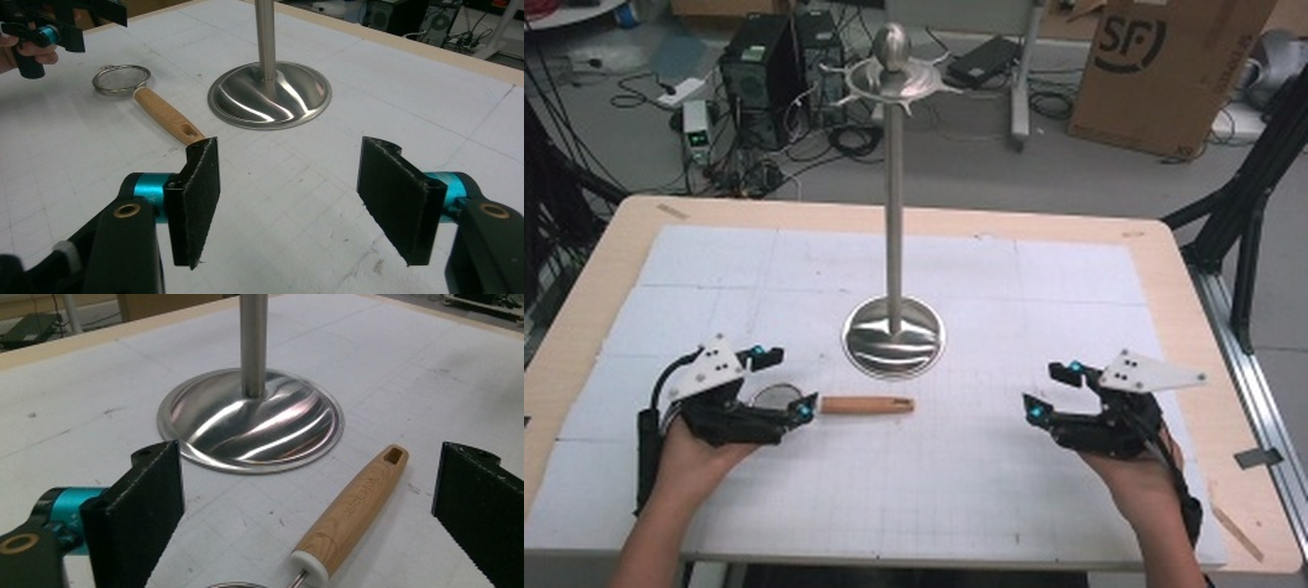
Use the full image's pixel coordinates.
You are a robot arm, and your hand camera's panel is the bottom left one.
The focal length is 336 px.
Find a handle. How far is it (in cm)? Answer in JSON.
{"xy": [353, 508], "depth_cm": 17.8}
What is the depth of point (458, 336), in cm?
45.1
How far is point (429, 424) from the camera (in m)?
0.280
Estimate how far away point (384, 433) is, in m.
0.266
